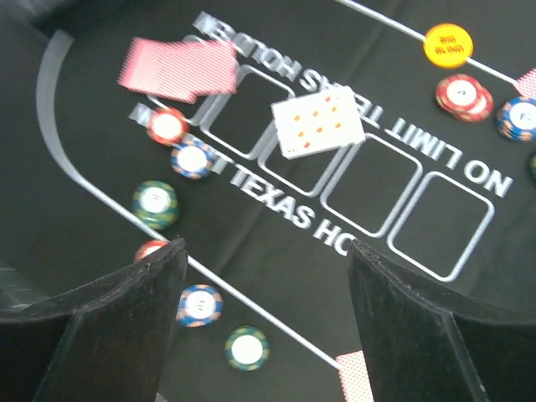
Left of the end effector or right of it, where's the yellow disc? -> right
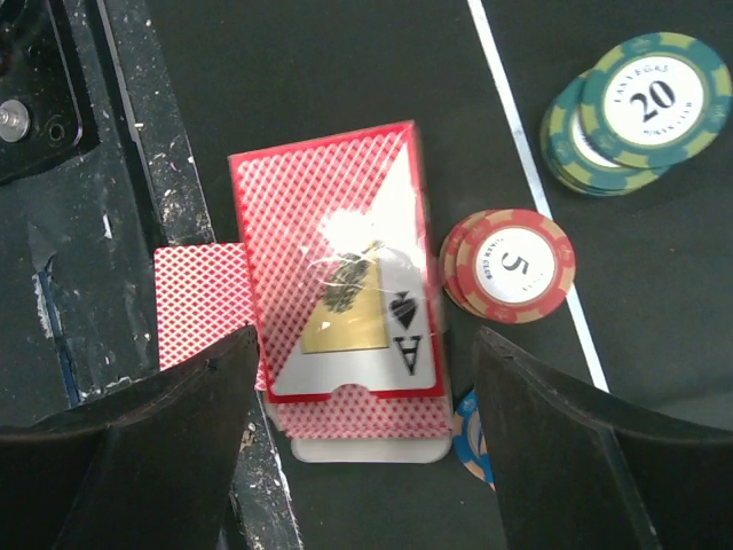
Left of the end effector or right of it, where's the top card at (329, 209)? -> left
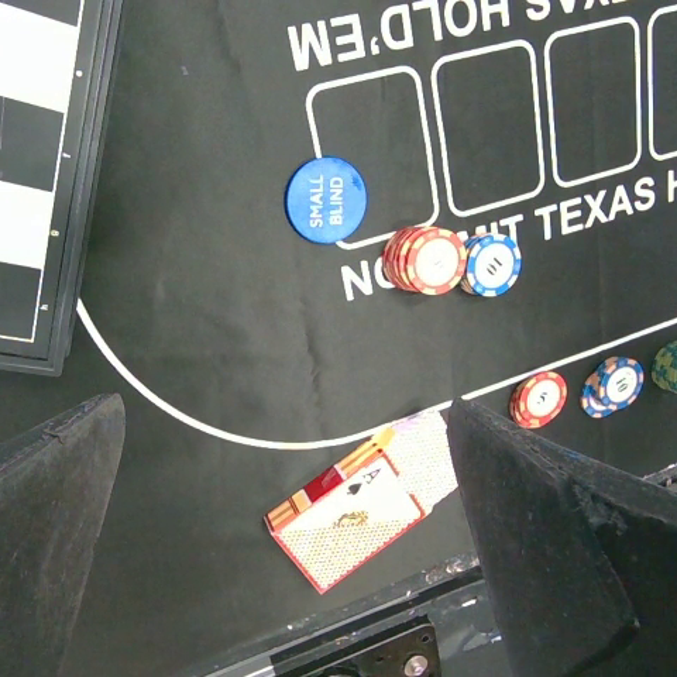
Left of the end effector or right of it, where's the red-backed card deck? -> right
